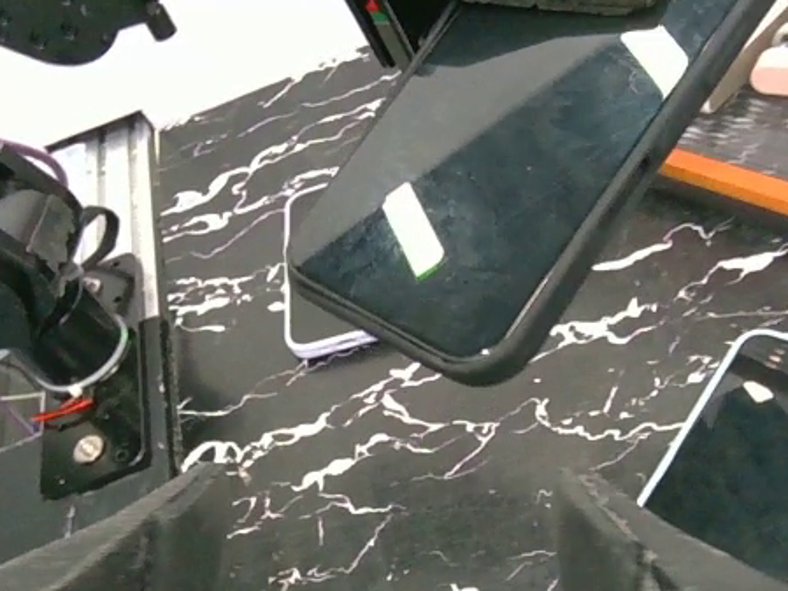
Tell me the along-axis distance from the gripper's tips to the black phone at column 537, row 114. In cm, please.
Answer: 8.1
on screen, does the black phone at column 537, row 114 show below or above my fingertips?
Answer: above
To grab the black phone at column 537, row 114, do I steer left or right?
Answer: right
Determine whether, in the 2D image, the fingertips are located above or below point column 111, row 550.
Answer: above
